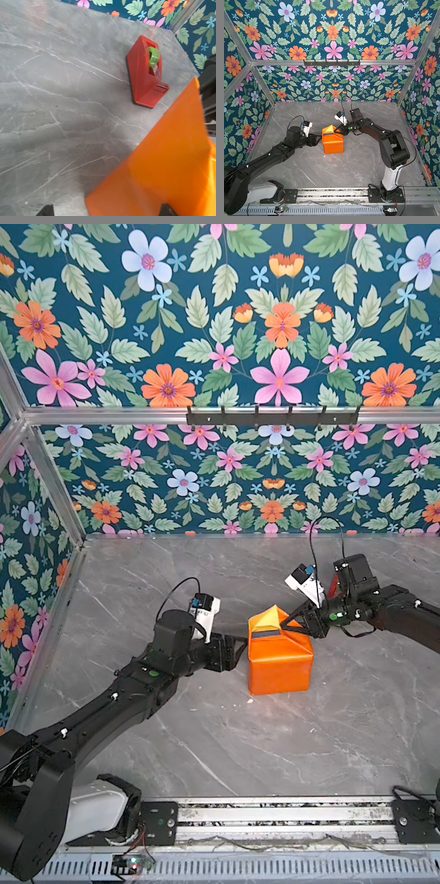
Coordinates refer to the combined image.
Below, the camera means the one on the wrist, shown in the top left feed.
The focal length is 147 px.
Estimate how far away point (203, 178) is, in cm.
7.7
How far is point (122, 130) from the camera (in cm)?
30.0
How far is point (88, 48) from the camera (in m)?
0.356
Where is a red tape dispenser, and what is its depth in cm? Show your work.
Location: (145, 71)
Opposite edges: (128, 74), (161, 69)
Size in pixels = sqrt((161 - 128)^2 + (74 - 69)^2) = 33 px
Physical size ≈ 8.0 cm
Depth = focal length * physical size / size in pixels = 147 * 8.0 / 33 = 35.6 cm
